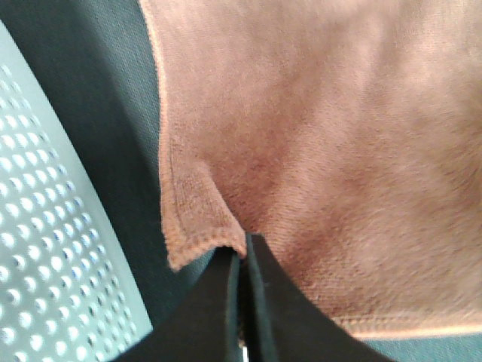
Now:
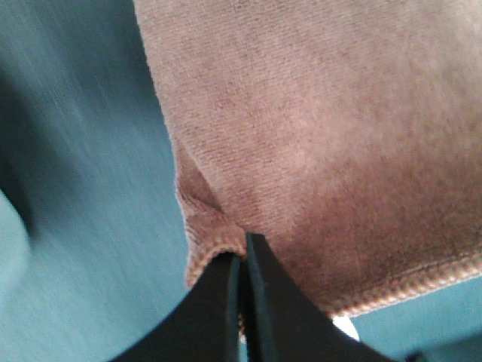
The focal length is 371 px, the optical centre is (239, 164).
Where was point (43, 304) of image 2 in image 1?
out of view
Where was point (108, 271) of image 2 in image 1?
out of view
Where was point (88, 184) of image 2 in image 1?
out of view
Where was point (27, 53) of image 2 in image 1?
hidden
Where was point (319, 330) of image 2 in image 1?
on the gripper
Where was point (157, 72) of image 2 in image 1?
hidden
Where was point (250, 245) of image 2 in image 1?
on the gripper
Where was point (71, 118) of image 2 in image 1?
hidden
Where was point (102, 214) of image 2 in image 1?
out of view
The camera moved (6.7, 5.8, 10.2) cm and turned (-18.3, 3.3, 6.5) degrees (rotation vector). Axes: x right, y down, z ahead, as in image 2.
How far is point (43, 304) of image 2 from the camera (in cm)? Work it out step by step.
Match in image 1: out of view, so can't triangulate
Depth: about 23.5 cm
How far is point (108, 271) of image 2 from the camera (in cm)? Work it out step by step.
Match in image 1: out of view, so can't triangulate
Depth: about 22.5 cm
